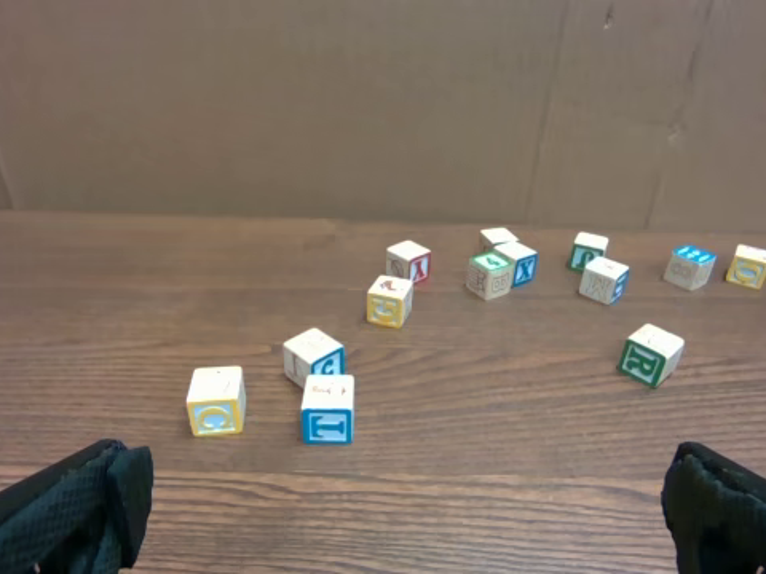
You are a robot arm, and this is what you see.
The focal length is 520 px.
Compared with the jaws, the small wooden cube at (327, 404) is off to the left.
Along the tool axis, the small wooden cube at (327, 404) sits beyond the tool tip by seventeen centimetres.
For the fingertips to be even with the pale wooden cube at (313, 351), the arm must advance twenty-two centimetres.
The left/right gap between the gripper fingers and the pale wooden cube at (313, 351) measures five centimetres left.
